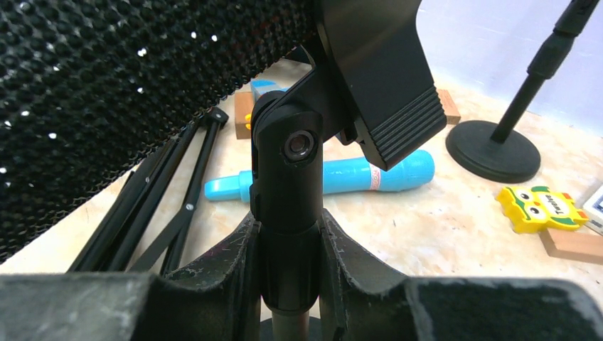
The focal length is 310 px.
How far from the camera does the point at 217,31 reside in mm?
71

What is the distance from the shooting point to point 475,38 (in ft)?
1.661

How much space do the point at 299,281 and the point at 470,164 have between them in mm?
326

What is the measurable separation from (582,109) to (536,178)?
0.644ft

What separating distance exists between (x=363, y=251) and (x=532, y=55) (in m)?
0.543

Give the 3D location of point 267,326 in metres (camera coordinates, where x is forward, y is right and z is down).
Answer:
(0.217, -0.025, 0.109)

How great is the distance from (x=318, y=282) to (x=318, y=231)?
2.2 centimetres

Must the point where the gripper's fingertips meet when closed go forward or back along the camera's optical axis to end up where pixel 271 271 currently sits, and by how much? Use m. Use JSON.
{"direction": "back", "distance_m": 0.035}

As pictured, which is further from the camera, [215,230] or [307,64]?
[307,64]

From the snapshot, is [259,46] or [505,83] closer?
[259,46]

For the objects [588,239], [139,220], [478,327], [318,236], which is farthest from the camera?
[588,239]

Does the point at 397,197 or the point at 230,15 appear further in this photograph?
the point at 397,197

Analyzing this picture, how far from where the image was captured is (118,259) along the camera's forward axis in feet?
0.692

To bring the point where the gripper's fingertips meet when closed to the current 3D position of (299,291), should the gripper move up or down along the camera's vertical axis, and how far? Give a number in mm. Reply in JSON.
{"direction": "down", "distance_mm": 25}

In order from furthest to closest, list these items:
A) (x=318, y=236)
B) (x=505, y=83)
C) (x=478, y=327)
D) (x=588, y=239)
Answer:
(x=505, y=83) > (x=588, y=239) > (x=318, y=236) > (x=478, y=327)

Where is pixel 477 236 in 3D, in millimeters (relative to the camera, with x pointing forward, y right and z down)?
(301, 173, 63)

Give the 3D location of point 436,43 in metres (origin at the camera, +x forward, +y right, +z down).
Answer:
(0.549, 0.243, -0.232)

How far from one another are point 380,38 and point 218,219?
251mm

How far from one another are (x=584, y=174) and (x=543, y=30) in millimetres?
222

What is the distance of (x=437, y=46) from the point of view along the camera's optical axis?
0.550 m

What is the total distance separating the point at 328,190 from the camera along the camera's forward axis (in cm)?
31.2

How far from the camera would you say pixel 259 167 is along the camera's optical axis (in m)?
0.102

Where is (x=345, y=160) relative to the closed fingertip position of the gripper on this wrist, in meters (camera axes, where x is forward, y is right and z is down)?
(0.171, 0.049, -0.033)

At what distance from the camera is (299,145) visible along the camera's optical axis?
97 mm

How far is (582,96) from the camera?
0.451m

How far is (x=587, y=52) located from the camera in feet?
1.406

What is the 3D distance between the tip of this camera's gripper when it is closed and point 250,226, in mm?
36
